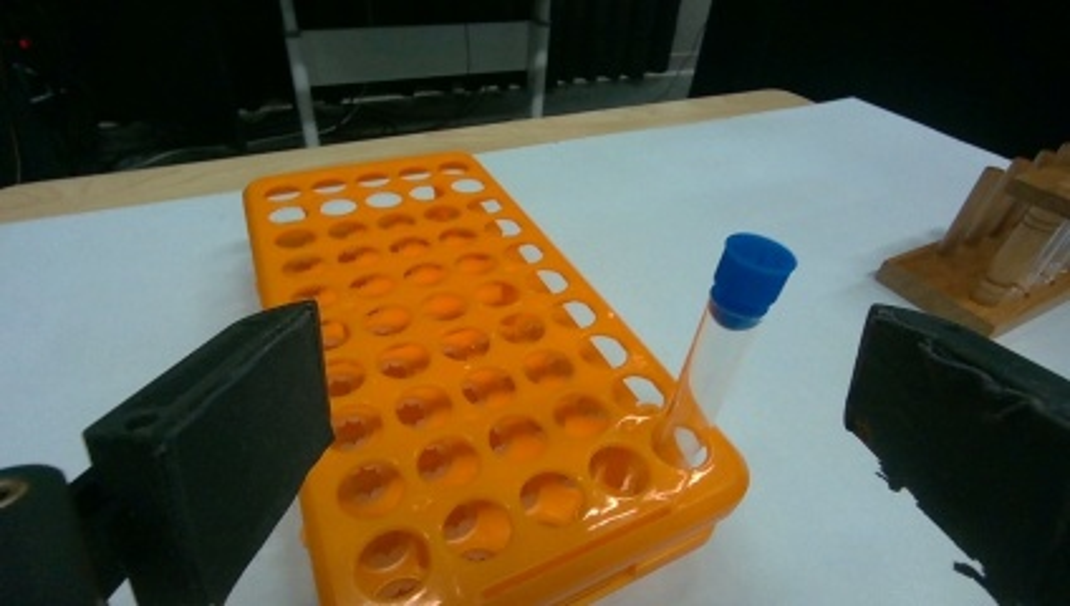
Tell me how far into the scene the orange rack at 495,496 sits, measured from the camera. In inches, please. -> 6.1 inches
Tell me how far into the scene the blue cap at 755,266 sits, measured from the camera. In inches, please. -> 4.9 inches
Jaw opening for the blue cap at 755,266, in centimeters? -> 1.5 centimeters
